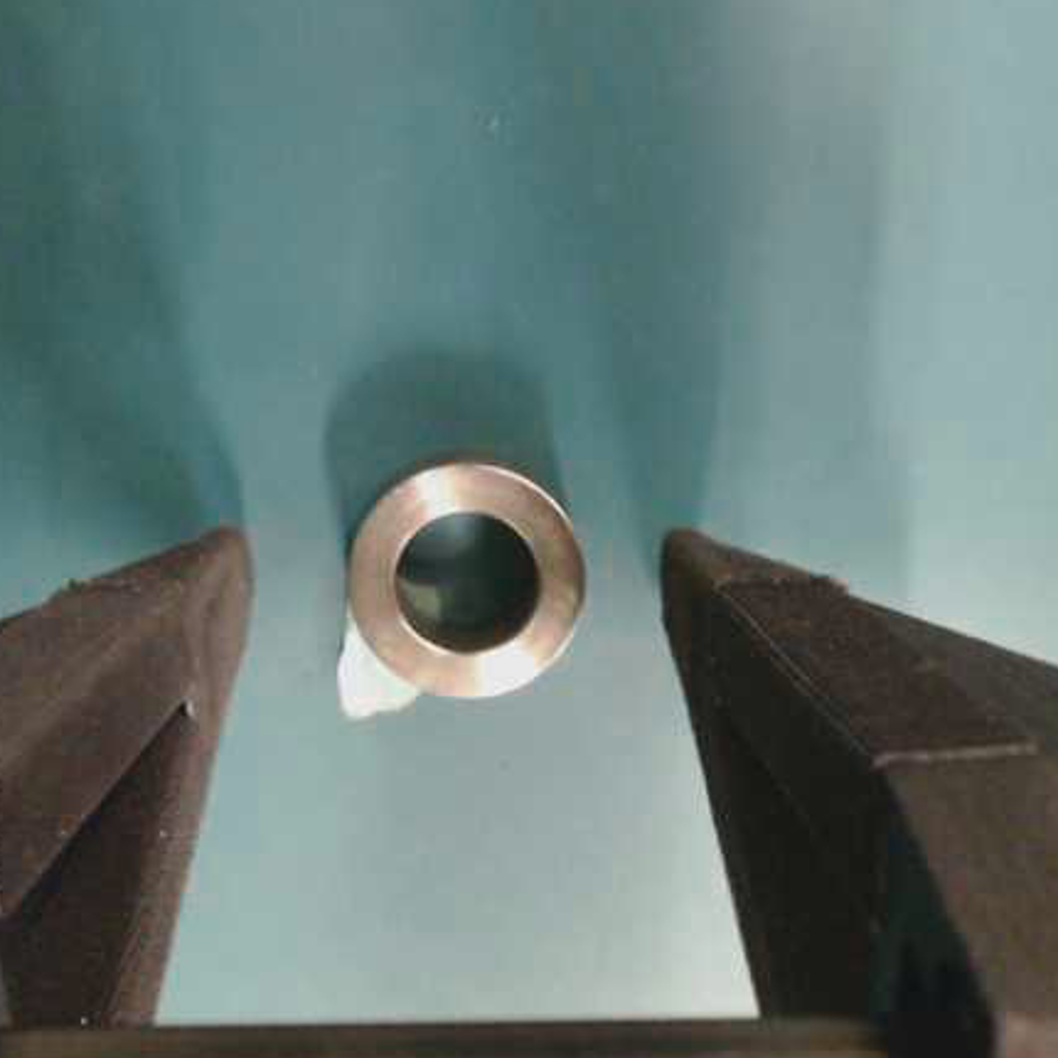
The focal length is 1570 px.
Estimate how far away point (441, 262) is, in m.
0.16
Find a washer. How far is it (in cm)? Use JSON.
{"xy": [468, 581], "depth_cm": 16.3}
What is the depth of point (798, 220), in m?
0.16
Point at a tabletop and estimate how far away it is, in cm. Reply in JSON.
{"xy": [1029, 279], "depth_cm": 15.9}
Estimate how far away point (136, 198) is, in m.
0.15
